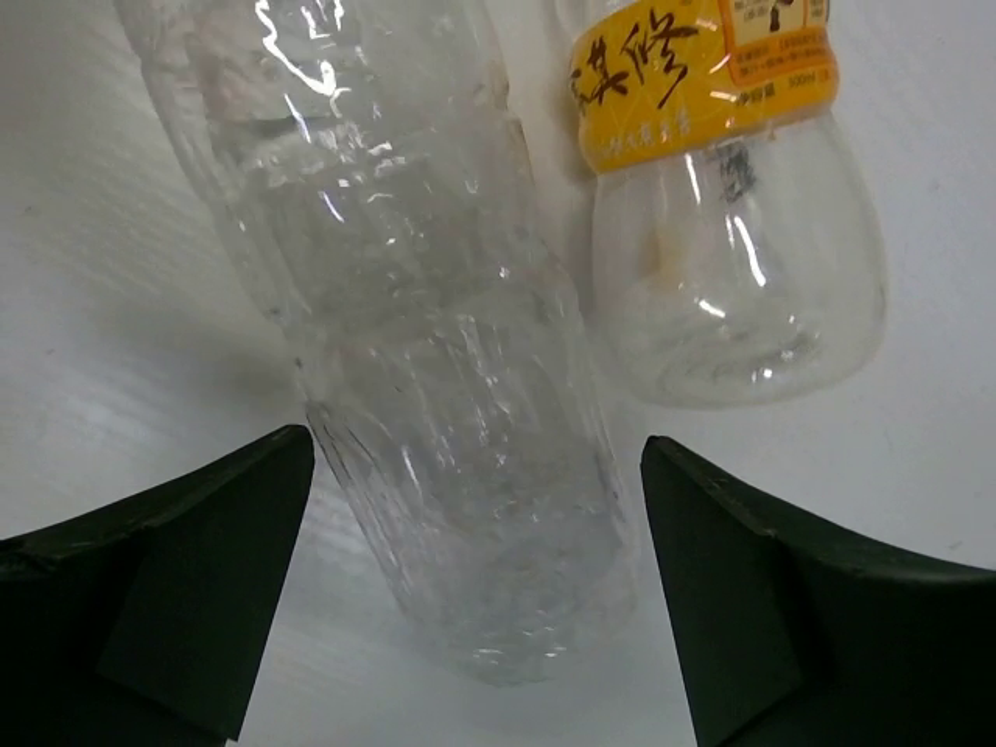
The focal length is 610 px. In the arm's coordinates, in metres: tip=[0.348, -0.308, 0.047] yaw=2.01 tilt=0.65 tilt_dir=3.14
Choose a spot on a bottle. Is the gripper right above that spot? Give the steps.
Bottle: at (738, 240)
Spot straight below the gripper: (448, 412)
Gap right in the picture ≈ 0.089 m
Gap up in the picture ≈ 0.046 m
Picture right, in the arm's axes = (cos(yaw), sin(yaw)) = (cos(2.01), sin(2.01)) = (-0.425, 0.905)
Picture up, in the arm's axes = (-sin(yaw), cos(yaw)) = (-0.905, -0.425)
Move = gap right × picture right + gap up × picture up = 0.089 × (-0.425, 0.905) + 0.046 × (-0.905, -0.425) = (-0.079, 0.061) m
Goal = tip + move = (0.348, -0.308) + (-0.079, 0.061) = (0.269, -0.247) m
Distance to move = √((-0.079)² + 0.061²) = 0.100 m
Lined up (within 0.02 m)? 0.100 ≥ 0.02, so no
